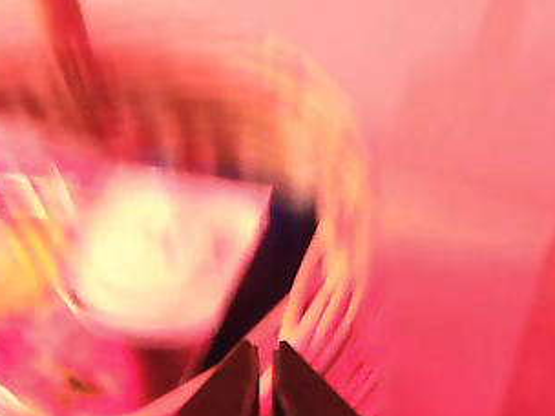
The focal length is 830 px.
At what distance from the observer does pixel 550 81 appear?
507 mm

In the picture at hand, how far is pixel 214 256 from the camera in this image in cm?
40.7

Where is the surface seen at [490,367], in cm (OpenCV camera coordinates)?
(12.4, 9.3, 49.3)

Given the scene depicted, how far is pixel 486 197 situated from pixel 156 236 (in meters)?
0.263

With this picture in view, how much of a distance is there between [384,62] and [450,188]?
0.108 m

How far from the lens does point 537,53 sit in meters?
0.497

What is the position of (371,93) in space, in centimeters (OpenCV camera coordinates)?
(6.2, -7.6, 55.1)

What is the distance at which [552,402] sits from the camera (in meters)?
0.482

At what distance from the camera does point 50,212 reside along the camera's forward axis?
42.4 cm

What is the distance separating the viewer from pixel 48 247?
1.349 ft

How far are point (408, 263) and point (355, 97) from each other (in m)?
0.116

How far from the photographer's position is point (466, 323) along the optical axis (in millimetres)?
513

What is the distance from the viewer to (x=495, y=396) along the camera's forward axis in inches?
18.90

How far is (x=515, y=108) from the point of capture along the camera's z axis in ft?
1.726

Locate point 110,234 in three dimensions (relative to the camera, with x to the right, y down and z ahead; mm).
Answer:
(-84, 13, 416)

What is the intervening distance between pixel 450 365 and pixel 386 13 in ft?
0.707

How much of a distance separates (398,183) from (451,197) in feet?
0.125
